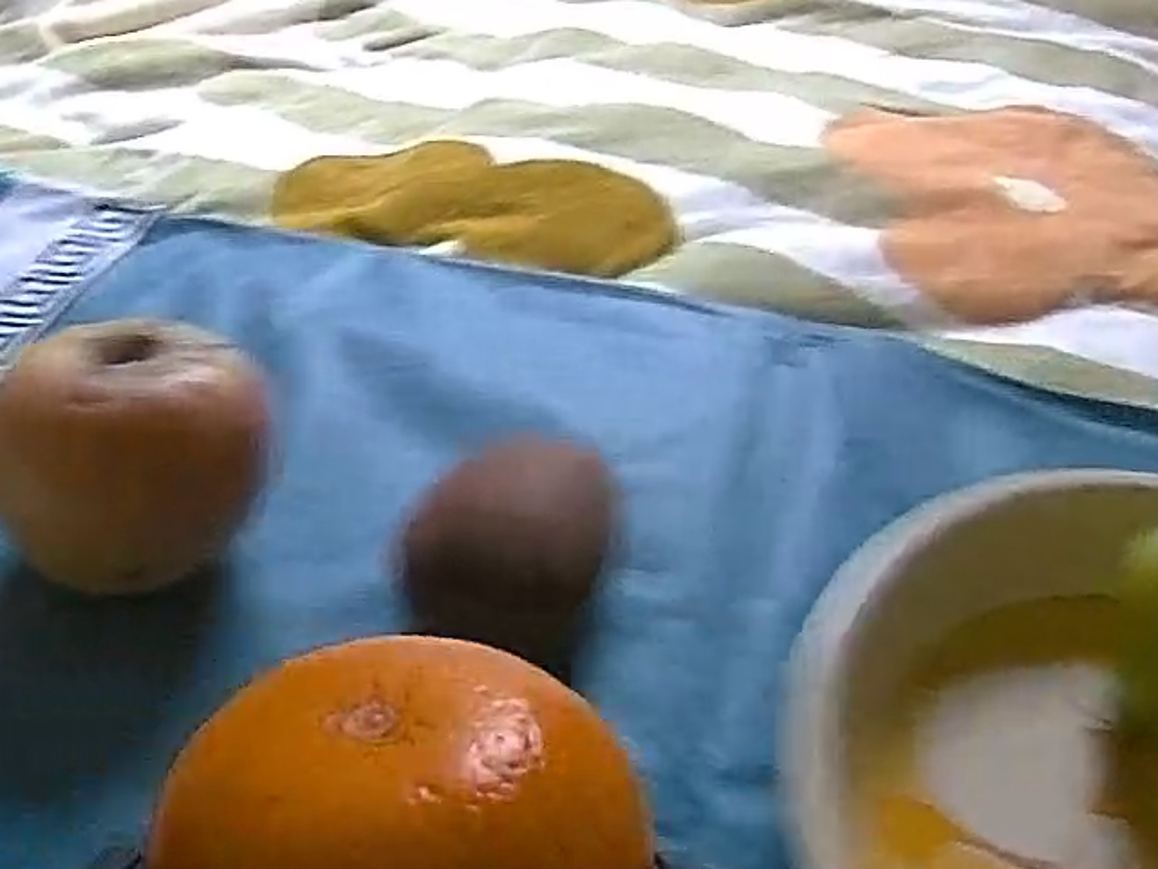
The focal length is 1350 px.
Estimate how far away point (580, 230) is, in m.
0.769
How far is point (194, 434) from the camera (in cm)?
30.2
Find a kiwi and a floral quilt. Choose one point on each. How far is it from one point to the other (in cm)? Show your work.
Kiwi: pixel (504, 551), depth ≈ 29.9 cm
Floral quilt: pixel (1086, 176), depth ≈ 80.4 cm
Difference in the image plane ≈ 52.0 cm
Depth difference = 80.4 − 29.9 = 50.5 cm
Total distance = √(difference in the image plane² + depth difference²) = √(52.0² + 50.5²) = 72.5 cm
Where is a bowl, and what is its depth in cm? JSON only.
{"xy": [1016, 544], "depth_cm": 29.9}
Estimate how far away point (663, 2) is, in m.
1.003
